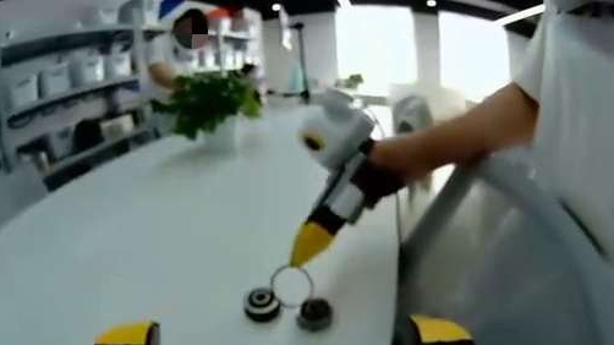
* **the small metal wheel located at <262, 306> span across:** 3.8 centimetres.
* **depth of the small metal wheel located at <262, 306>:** 27.9 centimetres.
